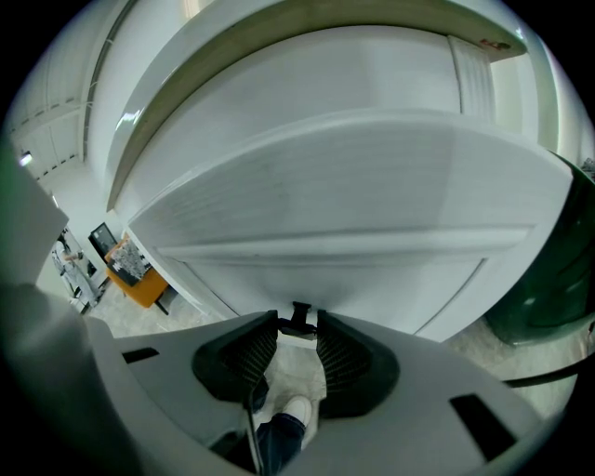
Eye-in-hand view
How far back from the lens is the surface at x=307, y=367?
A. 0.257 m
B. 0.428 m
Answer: B
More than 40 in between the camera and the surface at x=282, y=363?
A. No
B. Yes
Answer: A
